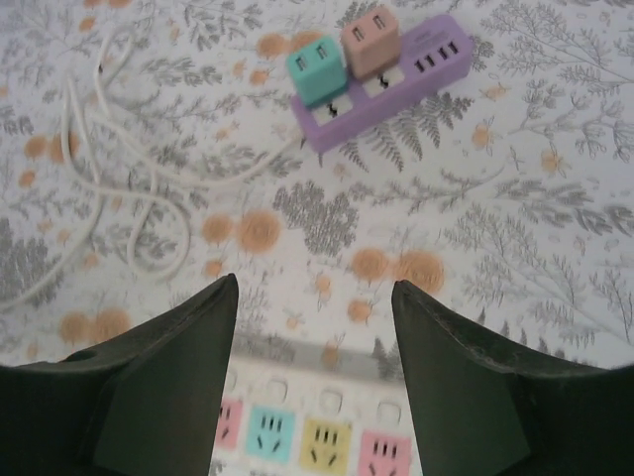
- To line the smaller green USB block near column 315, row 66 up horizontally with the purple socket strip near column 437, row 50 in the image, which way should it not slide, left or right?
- left
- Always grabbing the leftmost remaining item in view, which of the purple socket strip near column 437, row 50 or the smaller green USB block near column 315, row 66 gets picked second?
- the purple socket strip
